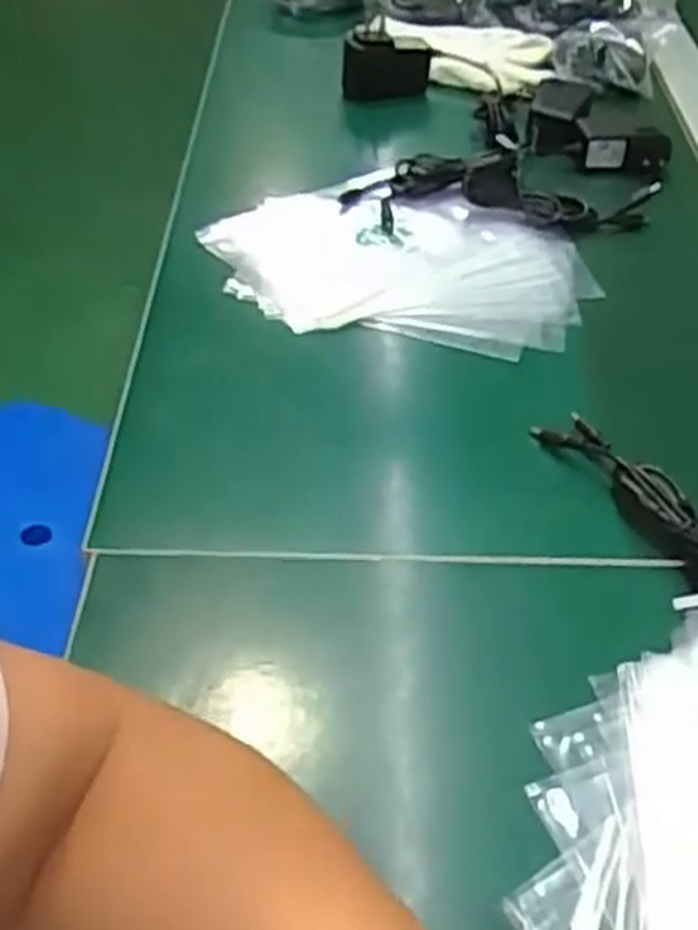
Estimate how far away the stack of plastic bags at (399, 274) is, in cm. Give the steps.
Edges: (199, 244), (602, 292)
Actual size ≈ 26.6 cm
Apparent size = √((602 − 199)² + (292 − 244)²) = 406 px
Focal length ≈ 990 px
Depth = focal length × actual size / apparent size = 990 × 26.6 / 406 = 64.9 cm
